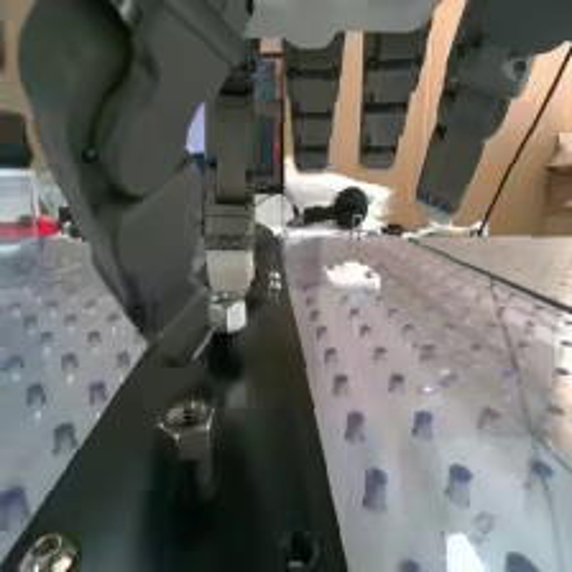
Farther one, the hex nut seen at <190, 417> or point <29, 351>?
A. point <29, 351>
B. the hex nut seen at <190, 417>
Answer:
A
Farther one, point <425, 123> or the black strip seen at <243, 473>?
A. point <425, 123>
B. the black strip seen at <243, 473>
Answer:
A
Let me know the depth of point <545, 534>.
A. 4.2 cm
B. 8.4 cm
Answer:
B
